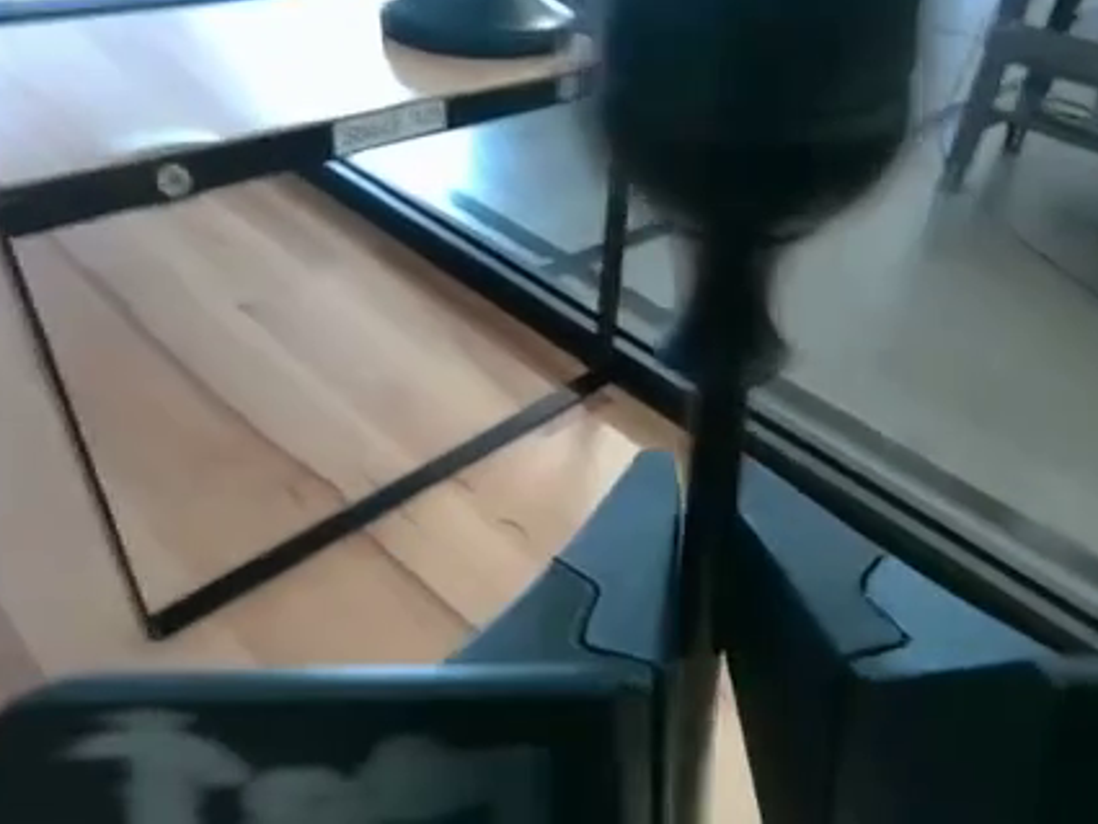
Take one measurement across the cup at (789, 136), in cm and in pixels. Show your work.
True size ≈ 2.6 cm
Edges: (599, 126), (901, 142)
Size in the image = √((901 - 599)² + (142 - 126)²) = 302 px
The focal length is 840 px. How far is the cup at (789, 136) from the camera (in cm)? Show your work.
Depth = focal length × true size / size in the image = 840 × 2.6 / 302 = 7.2 cm
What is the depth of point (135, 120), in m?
0.204
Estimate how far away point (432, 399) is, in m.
0.358
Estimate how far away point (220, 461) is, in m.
0.314
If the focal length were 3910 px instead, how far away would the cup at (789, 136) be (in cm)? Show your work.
Depth = focal length × true size / size in the image = 3910 × 2.6 / 302 = 33.7 cm
